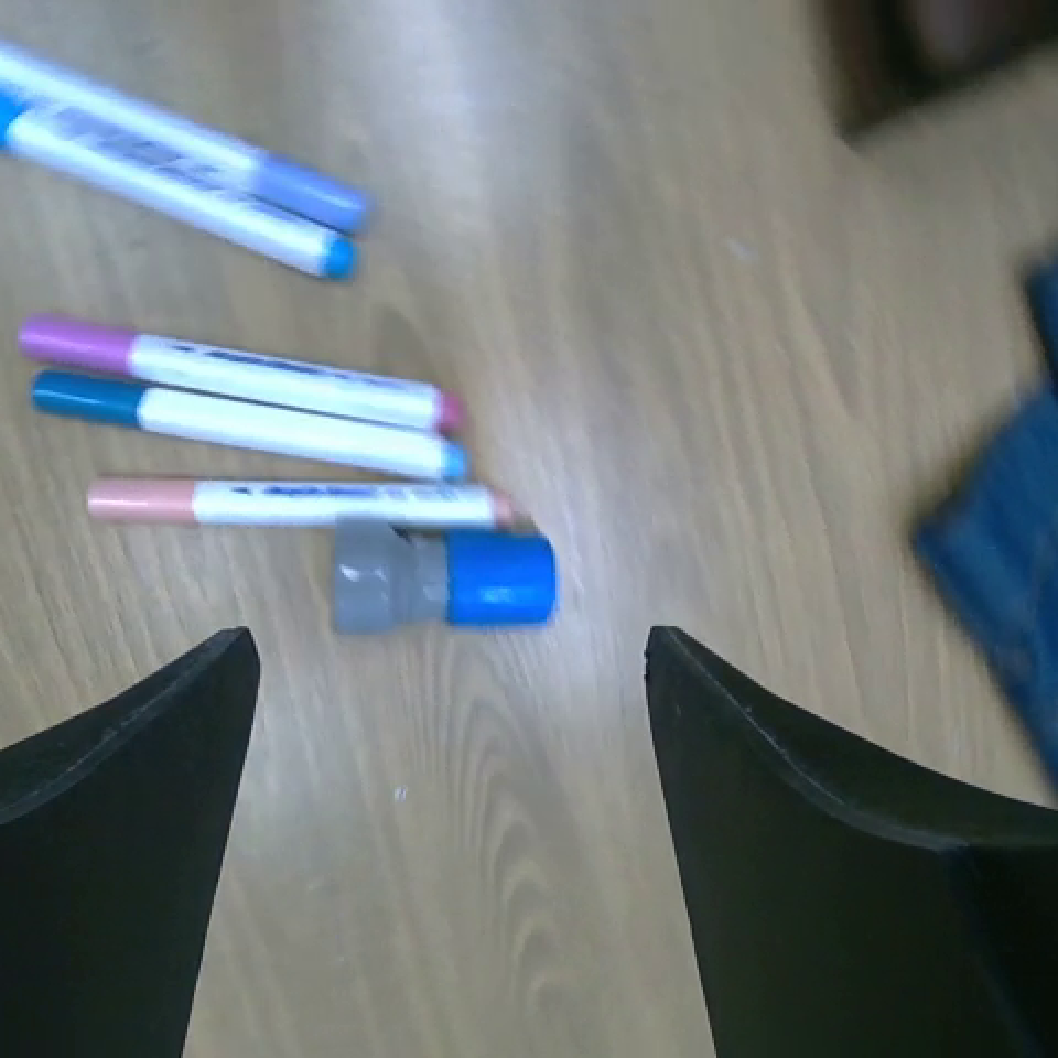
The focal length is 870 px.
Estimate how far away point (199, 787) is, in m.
0.12
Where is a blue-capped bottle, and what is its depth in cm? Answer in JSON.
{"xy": [444, 578], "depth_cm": 24.3}
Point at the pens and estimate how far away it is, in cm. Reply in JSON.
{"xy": [245, 422], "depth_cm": 24.6}
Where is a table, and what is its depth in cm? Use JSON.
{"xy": [697, 331], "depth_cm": 26.2}
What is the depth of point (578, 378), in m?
0.26
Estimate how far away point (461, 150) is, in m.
0.24
